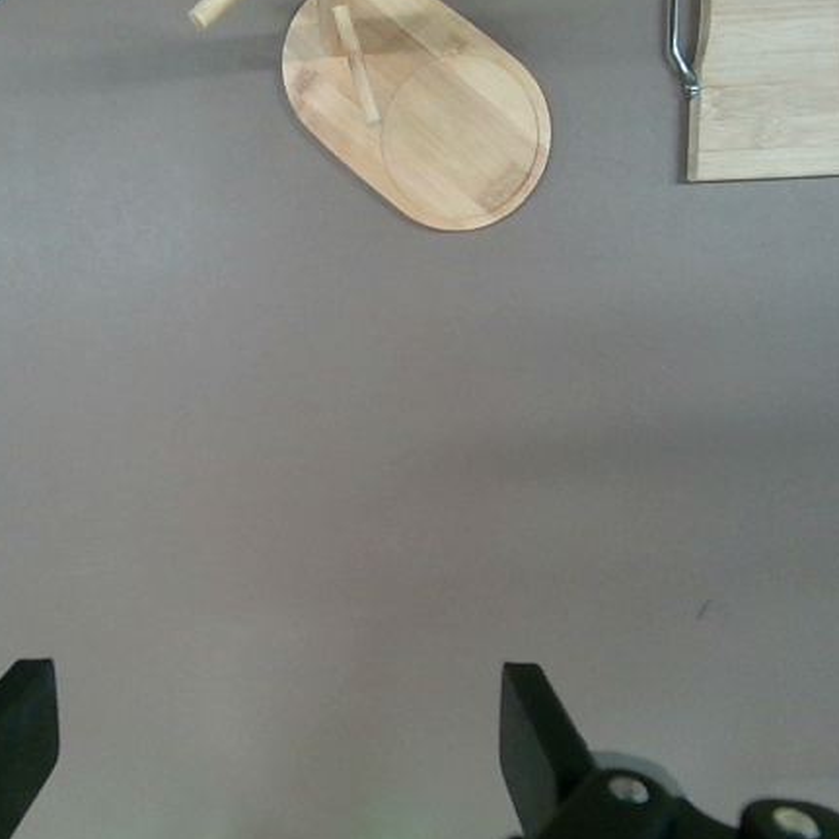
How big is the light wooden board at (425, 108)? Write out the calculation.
True span ≈ 21.9 cm
Endpoints: (303, 6), (529, 194)
Span in the image = √((529 − 303)² + (194 − 6)²) = 294 px
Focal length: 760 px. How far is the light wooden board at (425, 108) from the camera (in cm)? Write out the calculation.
Depth = focal length × true span / span in the image = 760 × 21.9 / 294 = 56.6 cm
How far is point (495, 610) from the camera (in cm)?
65.4
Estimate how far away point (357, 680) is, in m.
0.670
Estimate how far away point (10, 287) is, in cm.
60.6
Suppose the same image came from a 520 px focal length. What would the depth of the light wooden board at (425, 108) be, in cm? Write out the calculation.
Depth = focal length × true span / span in the image = 520 × 21.9 / 294 = 38.7 cm
